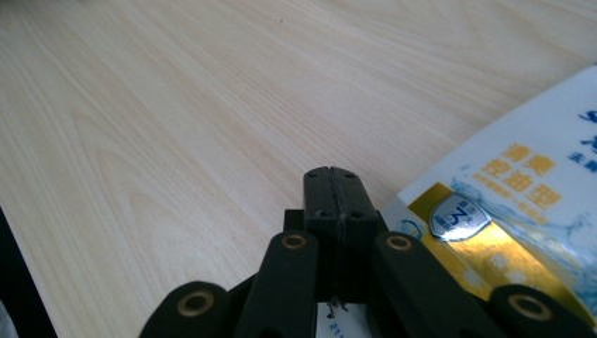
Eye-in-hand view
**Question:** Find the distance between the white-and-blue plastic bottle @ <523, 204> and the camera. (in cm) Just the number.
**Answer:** 11.3

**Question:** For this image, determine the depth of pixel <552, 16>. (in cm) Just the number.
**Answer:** 13.4

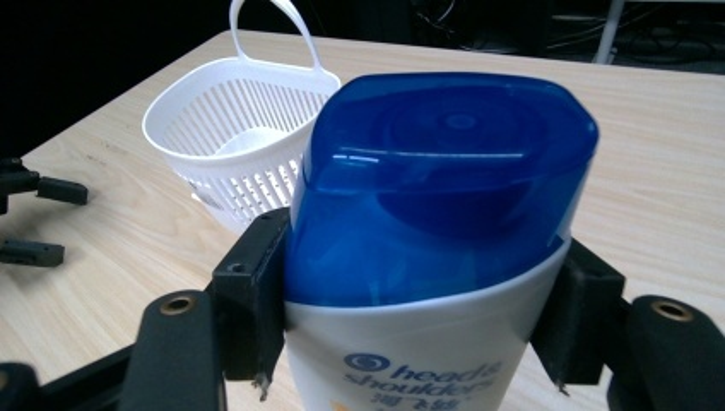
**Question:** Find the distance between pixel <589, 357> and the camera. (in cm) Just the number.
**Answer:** 7.2

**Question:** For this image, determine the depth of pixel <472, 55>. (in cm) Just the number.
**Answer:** 43.6

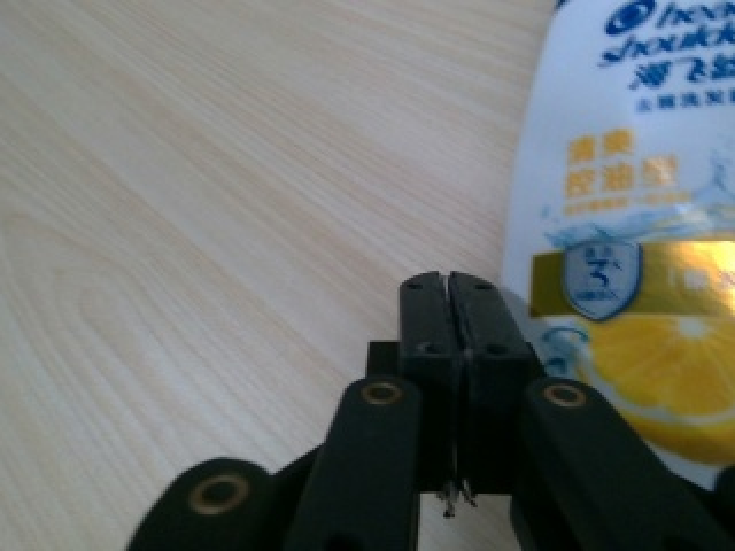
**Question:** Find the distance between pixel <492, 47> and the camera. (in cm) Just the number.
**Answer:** 15.0

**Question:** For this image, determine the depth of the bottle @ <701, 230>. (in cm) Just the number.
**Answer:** 8.4

